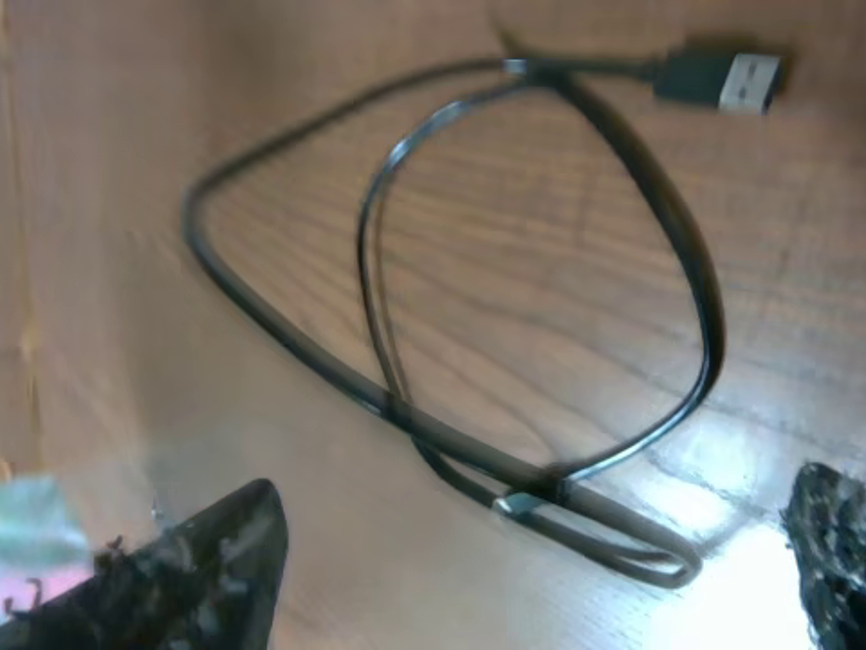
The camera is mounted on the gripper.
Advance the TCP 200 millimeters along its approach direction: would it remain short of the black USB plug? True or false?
false
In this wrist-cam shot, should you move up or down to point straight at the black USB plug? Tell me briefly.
In the picture, up.
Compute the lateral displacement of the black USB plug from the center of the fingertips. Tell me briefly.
Maybe 57 millimeters right.
